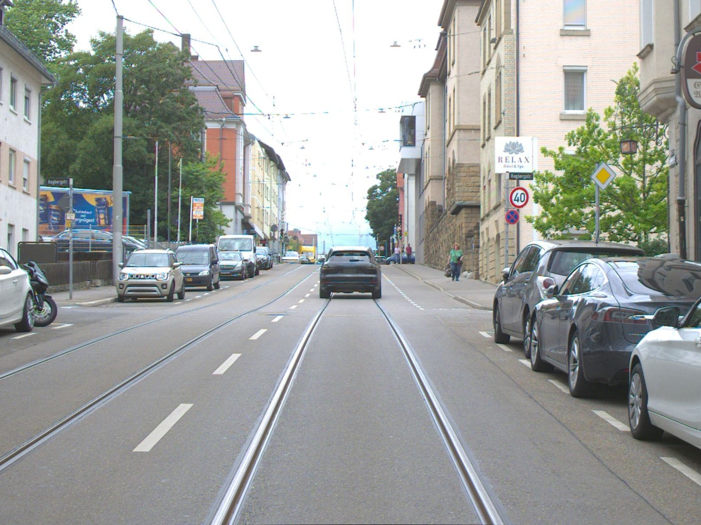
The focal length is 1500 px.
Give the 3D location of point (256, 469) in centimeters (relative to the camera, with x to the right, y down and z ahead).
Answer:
(-62, 136, 991)

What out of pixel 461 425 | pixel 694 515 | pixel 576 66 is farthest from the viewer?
pixel 576 66

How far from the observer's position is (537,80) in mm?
56946

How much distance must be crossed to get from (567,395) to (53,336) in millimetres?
9935

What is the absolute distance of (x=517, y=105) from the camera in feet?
187

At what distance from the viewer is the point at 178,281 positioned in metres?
44.3

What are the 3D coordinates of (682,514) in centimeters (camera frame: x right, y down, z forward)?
(191, 144, 862)

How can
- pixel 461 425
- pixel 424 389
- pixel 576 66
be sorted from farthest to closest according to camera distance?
1. pixel 576 66
2. pixel 424 389
3. pixel 461 425

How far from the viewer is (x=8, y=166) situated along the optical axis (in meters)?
55.5

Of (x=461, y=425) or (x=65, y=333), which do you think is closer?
(x=461, y=425)

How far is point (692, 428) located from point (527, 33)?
4770 cm

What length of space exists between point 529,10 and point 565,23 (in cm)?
147

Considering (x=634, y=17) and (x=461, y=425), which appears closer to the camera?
(x=461, y=425)

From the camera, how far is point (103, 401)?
1397 cm

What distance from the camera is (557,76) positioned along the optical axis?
57.0 metres

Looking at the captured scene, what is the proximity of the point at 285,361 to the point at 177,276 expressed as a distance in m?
26.2

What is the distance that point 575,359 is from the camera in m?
16.0

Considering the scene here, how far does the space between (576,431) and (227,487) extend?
3.90 meters

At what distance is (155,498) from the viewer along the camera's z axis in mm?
8944

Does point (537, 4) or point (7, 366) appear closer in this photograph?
point (7, 366)

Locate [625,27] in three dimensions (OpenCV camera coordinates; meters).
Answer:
(10.48, -8.90, 57.09)

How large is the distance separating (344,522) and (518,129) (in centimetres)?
4952

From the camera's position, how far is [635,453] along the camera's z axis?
11.2m
